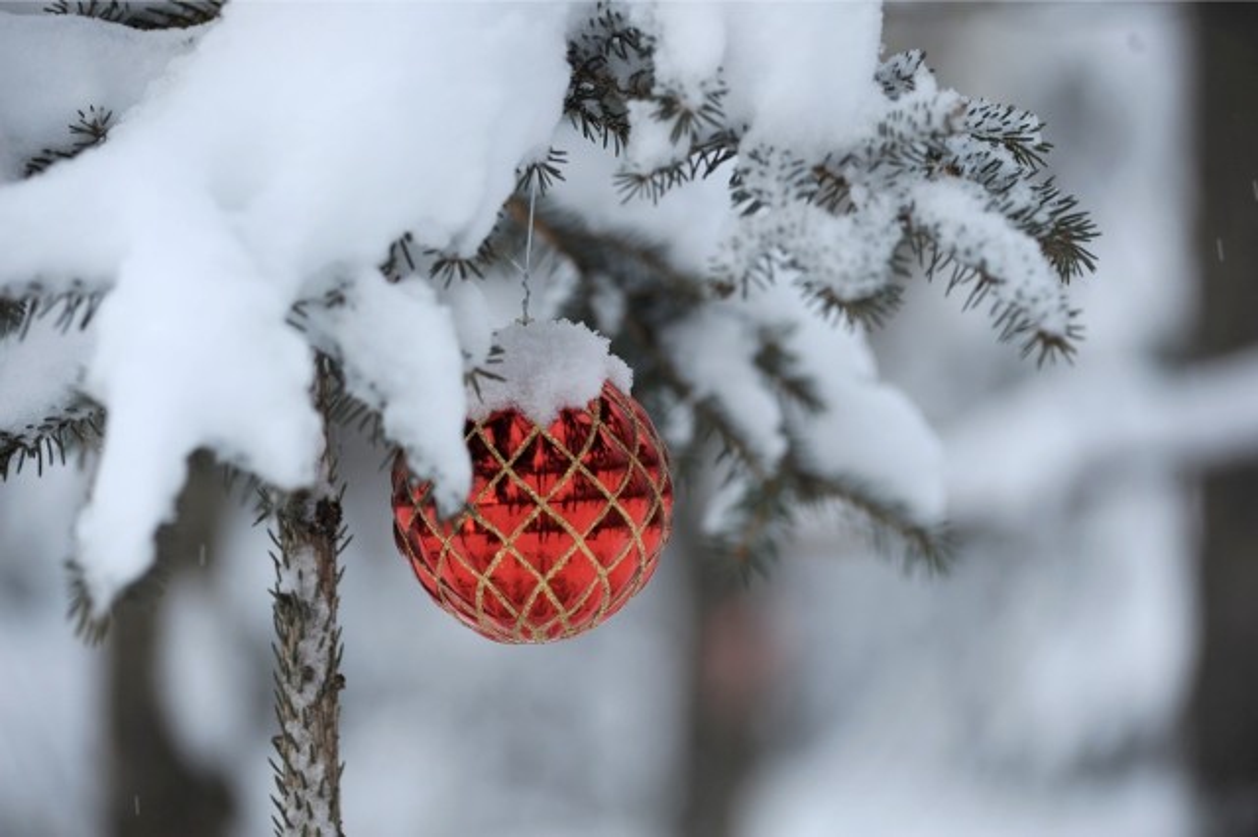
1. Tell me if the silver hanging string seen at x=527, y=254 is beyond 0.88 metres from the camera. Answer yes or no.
no
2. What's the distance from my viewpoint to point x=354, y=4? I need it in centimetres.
~44.6 centimetres
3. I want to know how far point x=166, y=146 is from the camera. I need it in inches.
~16.8 inches
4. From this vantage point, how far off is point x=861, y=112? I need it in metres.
~0.447 metres
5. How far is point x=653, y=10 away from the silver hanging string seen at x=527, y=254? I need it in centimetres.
~8.0 centimetres
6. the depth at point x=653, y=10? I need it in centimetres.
~44.2 centimetres
